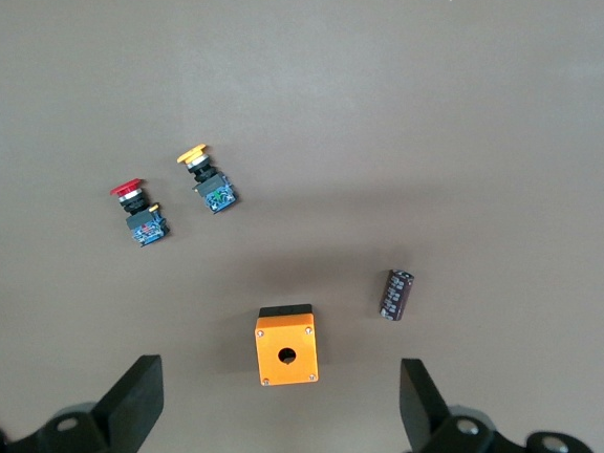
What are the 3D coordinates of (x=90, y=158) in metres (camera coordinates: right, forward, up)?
(-0.261, 0.504, 0.084)

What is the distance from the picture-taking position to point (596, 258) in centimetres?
53.9

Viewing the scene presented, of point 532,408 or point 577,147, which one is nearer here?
point 577,147

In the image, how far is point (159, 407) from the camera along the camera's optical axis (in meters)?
0.153

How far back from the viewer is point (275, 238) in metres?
0.529

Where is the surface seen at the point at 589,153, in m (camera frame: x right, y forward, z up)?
(0.370, 0.506, 0.094)

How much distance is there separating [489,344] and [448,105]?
33.7 centimetres

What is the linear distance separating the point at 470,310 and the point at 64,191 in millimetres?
557

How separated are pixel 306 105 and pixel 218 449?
0.507 metres

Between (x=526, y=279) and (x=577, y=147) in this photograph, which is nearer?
(x=577, y=147)

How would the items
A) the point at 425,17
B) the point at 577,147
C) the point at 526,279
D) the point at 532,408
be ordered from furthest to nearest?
the point at 532,408 > the point at 526,279 > the point at 577,147 > the point at 425,17

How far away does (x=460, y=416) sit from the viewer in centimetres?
10.9

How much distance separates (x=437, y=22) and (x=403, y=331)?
39.9 cm

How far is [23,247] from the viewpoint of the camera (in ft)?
1.738

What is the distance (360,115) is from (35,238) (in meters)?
0.443

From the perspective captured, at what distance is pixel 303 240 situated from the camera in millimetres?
530

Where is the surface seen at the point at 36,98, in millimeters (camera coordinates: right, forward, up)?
(-318, 487, 154)

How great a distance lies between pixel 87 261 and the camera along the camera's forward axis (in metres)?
0.535

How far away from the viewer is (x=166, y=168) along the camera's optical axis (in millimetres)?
507

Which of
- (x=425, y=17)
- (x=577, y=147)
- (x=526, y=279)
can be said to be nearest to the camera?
(x=425, y=17)

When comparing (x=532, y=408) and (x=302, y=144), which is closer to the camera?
(x=302, y=144)

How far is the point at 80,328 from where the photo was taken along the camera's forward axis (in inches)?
21.92

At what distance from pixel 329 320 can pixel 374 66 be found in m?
0.333
